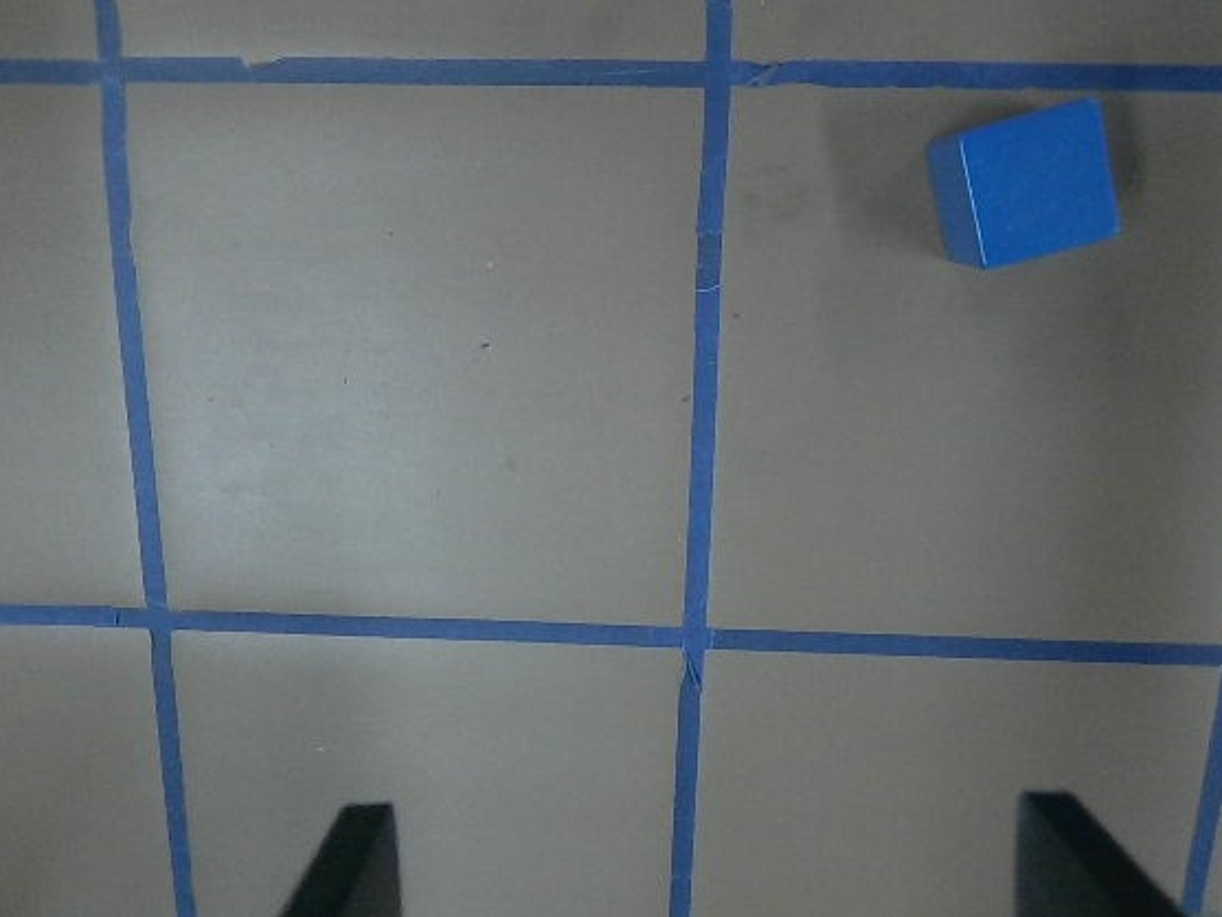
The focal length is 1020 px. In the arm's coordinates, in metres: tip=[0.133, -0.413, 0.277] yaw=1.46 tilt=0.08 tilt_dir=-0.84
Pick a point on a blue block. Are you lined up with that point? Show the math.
Blue block: at (1023, 185)
Spot straight below the gripper: (687, 477)
Offset right in the picture ≈ 0.118 m
Offset up in the picture ≈ 0.115 m
Picture right, in the arm's axes = (cos(yaw), sin(yaw)) = (cos(1.46), sin(1.46)) = (0.111, 0.994)
Picture up, in the arm's axes = (-sin(yaw), cos(yaw)) = (-0.994, 0.111)
Move = offset right × picture right + offset up × picture up = 0.118 × (0.111, 0.994) + 0.115 × (-0.994, 0.111) = (-0.101, 0.130) m
Goal = tip + move = (0.133, -0.413) + (-0.101, 0.130) = (0.032, -0.283) m
Distance to move = √((-0.101)² + 0.130²) = 0.165 m
Lined up (within 0.02 m)? 0.165 ≥ 0.02, so no
